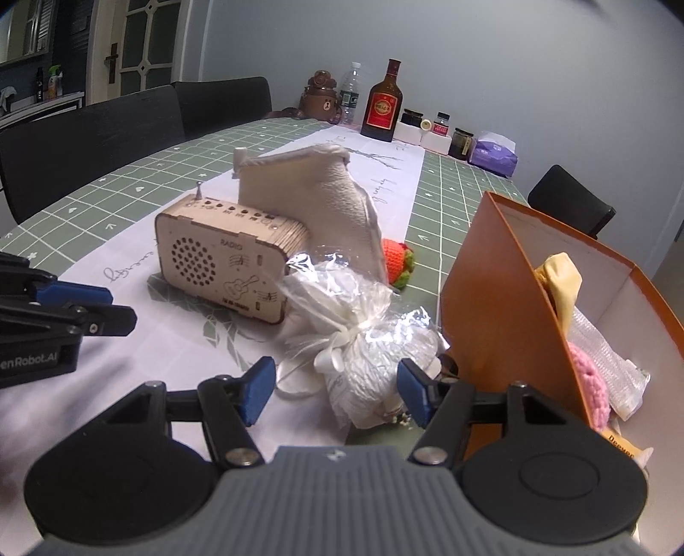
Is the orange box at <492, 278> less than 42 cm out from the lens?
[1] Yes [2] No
1
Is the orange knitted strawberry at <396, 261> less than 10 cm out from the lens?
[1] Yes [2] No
2
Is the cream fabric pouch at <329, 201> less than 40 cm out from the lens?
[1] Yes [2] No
1
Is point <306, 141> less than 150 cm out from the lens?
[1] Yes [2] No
1
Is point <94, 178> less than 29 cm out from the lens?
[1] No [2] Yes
1
